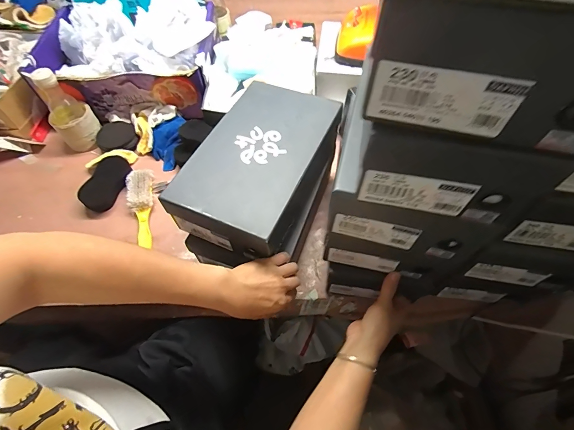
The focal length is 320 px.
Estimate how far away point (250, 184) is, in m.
0.493
